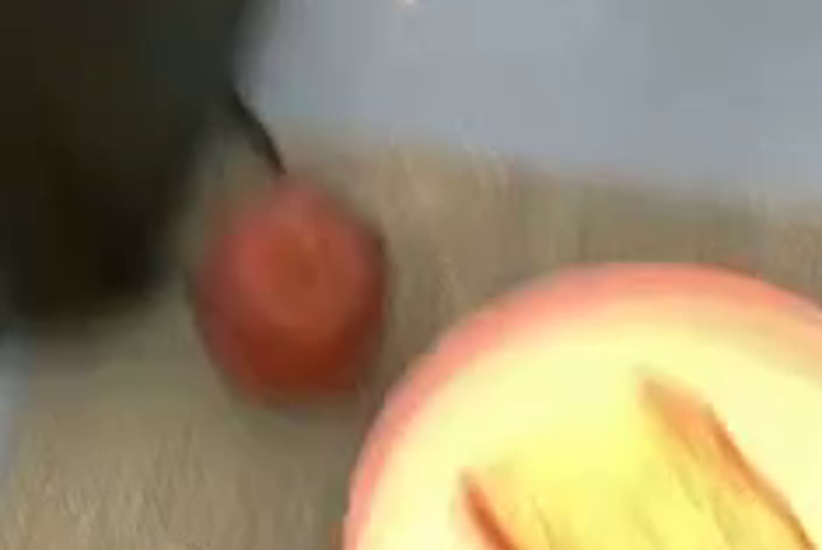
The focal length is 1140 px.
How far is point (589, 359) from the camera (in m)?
0.363
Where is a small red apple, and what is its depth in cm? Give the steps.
Position in the image: (292, 289)
Opposite edges: (243, 390), (340, 196)
Span in pixels = sqrt((340 - 243)**2 + (390 - 196)**2) = 217 px
Physical span ~ 6.5 cm
Distance from the camera = focal length * physical span / span in pixels = 1140 * 6.5 / 217 = 34.1 cm
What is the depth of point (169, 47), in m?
0.324
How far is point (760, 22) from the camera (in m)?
0.439
